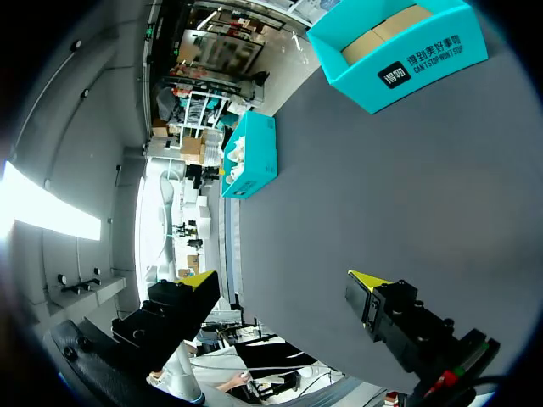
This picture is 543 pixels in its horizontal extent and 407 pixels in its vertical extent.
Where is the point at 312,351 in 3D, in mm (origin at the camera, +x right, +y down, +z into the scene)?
(95, 463, 436)

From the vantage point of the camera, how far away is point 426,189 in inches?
9.41

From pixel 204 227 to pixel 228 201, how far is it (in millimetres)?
832

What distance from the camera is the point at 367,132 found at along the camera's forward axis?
1.141 ft

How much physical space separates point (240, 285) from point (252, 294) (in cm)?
20.0

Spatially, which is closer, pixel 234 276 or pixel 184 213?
pixel 234 276

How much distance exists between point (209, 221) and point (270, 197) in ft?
5.18

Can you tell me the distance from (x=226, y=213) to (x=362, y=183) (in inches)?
50.56

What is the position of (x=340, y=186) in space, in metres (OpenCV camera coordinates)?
(0.140, -0.053, 0.420)

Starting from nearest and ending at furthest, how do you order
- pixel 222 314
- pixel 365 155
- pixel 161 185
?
pixel 365 155 → pixel 161 185 → pixel 222 314

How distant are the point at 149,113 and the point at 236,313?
16.377 ft

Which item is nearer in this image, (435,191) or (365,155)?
(435,191)

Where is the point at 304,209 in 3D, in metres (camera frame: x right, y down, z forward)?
(0.063, 0.003, 0.537)

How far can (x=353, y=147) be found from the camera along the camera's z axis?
1.269 ft

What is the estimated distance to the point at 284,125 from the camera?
2.198 ft

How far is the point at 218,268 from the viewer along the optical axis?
5.307ft

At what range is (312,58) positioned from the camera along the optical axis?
5.699 feet

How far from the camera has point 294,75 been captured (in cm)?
209.5

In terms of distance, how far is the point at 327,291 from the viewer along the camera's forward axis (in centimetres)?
42.7

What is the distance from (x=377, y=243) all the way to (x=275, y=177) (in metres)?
0.48

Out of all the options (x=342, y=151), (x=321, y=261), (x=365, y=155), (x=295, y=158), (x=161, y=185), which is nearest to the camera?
(x=365, y=155)

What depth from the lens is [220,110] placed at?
3.21 metres

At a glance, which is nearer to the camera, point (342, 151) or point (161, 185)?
point (342, 151)
